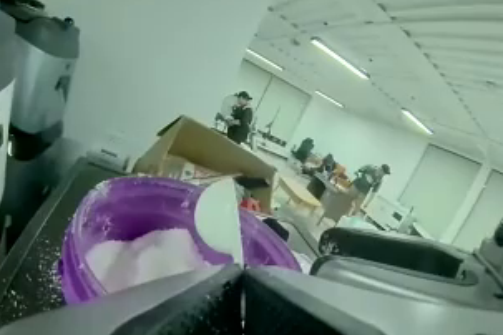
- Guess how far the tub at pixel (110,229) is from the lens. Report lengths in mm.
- 195 mm
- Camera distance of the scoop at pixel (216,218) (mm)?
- 142 mm
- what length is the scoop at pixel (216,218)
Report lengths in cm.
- 4.2 cm
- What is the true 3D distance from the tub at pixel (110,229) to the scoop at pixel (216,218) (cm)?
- 11.4 cm
